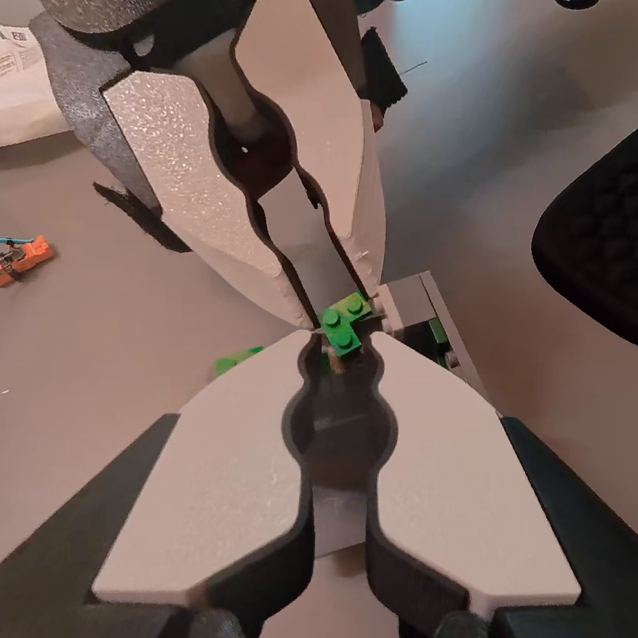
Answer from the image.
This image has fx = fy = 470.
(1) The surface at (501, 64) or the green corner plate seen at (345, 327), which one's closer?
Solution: green corner plate seen at (345, 327)
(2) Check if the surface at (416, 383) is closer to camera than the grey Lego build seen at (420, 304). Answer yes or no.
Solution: yes
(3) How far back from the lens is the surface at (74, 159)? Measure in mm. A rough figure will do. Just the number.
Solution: 410
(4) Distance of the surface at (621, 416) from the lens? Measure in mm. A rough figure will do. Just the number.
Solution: 231
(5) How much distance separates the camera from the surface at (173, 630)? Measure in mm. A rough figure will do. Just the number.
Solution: 57
